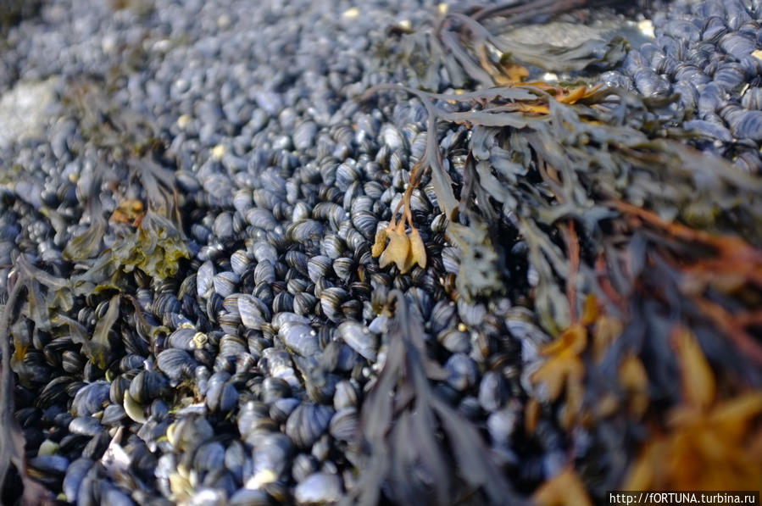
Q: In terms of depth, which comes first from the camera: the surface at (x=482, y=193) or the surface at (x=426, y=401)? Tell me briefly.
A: The surface at (x=426, y=401) is in front.
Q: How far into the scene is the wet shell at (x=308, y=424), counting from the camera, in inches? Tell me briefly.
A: Around 11.4 in.
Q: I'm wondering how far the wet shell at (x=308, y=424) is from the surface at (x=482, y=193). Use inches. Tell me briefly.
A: Just about 5.7 in.
